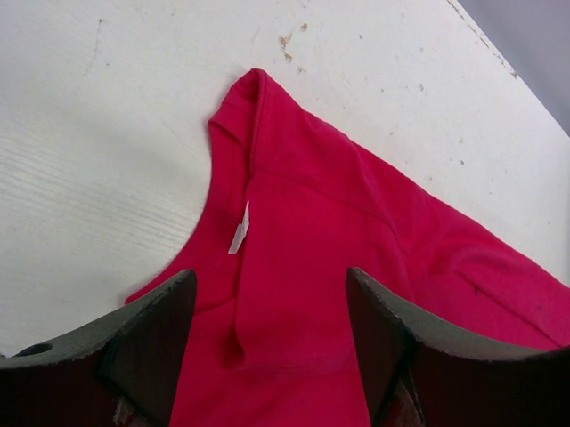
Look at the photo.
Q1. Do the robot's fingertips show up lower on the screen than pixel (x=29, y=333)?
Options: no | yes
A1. no

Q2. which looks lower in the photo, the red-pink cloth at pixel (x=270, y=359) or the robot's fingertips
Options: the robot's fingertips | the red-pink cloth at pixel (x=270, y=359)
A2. the red-pink cloth at pixel (x=270, y=359)

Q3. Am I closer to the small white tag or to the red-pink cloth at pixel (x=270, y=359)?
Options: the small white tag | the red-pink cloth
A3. the small white tag

